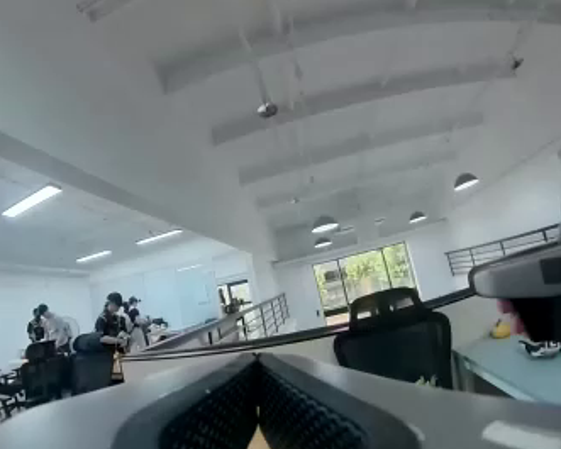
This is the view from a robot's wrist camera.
Is point (204, 133) or point (149, 117) the nearer one?
Answer: point (149, 117)
So how far away from us is point (122, 183) in this picture?
Answer: 1.65 m
depth from camera for point (177, 273)
Answer: 5.80 m
Distance of point (395, 358) from camera < 0.58 m?
Answer: no
In the actual world, point (177, 273) is how far from point (204, 133)?
Answer: 3.61 m
Give me the depth of point (92, 283).
Answer: 5.63 m
What depth would a depth sensor at the camera report for point (404, 229)?
Answer: 6.44 m
